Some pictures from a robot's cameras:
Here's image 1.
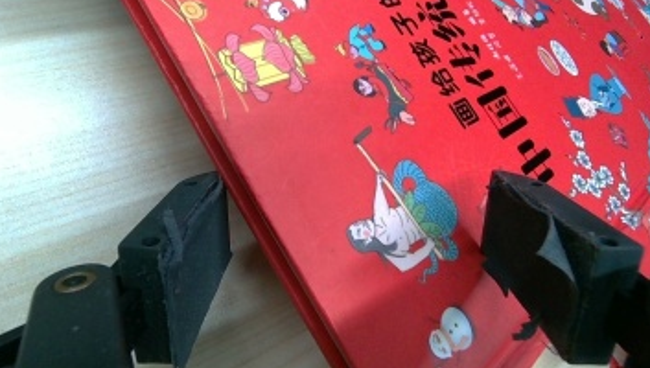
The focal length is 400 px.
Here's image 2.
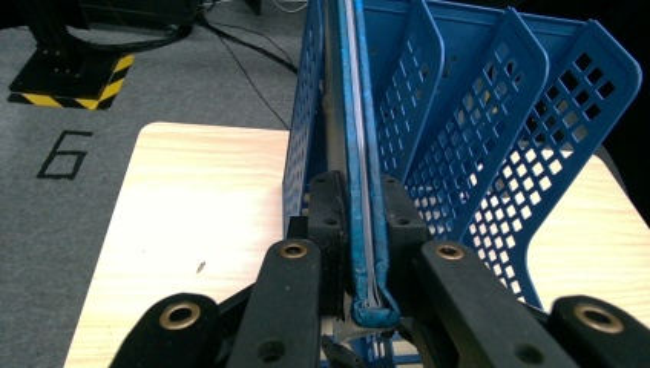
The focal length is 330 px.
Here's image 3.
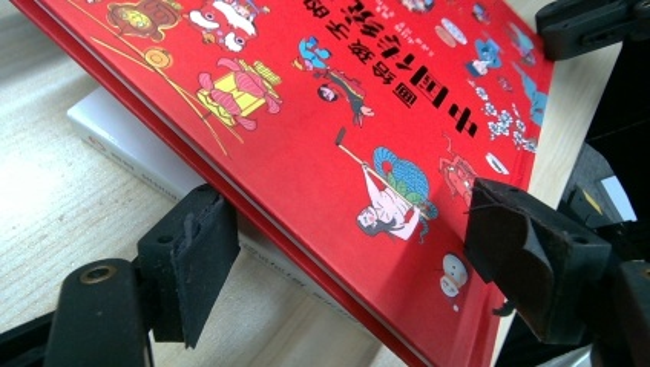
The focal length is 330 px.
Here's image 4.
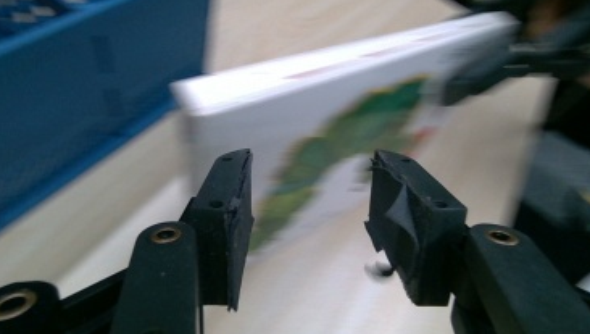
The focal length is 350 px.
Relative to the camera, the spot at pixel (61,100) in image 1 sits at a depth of 12 cm.
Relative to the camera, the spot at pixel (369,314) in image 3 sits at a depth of 8 cm.
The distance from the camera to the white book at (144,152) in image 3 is 11 cm.
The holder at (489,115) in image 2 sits 30 cm from the camera.
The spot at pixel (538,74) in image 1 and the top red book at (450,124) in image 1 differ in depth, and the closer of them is the top red book at (450,124) in image 1.
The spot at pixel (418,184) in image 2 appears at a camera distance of 42 cm.
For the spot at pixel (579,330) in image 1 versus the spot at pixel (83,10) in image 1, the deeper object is the spot at pixel (83,10) in image 1.
